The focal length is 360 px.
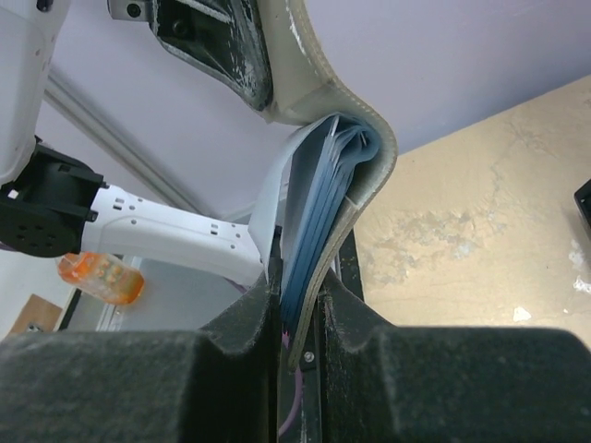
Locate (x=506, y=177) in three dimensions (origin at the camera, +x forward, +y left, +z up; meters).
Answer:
(0.514, -0.293, 0.070)

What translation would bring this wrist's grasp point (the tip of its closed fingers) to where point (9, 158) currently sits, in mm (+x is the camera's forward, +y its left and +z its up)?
(149, 243, 73)

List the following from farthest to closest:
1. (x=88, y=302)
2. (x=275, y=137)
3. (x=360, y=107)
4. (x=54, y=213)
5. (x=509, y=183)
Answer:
(x=88, y=302) > (x=275, y=137) > (x=509, y=183) > (x=54, y=213) > (x=360, y=107)

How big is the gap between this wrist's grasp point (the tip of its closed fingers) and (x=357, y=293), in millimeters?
399

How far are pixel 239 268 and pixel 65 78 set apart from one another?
0.445 m

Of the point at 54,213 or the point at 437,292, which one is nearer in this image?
the point at 54,213

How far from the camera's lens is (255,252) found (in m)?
0.429

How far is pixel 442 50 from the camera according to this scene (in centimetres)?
55.4

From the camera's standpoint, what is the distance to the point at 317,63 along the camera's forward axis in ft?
0.332

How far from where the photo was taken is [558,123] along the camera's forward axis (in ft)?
1.712

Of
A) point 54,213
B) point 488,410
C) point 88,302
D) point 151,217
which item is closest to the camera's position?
point 488,410

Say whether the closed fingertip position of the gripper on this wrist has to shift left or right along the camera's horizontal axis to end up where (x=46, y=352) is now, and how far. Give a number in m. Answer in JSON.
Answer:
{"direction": "left", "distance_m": 0.023}

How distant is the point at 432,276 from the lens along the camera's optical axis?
48.4 cm

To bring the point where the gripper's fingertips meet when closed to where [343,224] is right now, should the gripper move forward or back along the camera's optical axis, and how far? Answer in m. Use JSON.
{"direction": "back", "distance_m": 0.046}

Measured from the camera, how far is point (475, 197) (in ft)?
1.714

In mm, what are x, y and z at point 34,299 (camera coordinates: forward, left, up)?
(2368, 1767, -484)

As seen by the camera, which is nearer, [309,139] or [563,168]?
[309,139]

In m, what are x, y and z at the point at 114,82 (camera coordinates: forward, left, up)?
(0.583, 0.305, 0.234)

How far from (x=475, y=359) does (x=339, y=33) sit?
1.934 ft

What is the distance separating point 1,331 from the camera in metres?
2.154

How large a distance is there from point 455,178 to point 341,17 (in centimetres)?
29.6

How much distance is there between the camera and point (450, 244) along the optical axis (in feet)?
1.637

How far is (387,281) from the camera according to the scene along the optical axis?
0.516 metres

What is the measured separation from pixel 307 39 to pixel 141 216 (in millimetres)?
331

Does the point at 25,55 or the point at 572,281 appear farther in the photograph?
the point at 572,281

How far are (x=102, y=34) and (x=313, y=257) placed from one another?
0.592m

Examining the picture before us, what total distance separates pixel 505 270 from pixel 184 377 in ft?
1.582
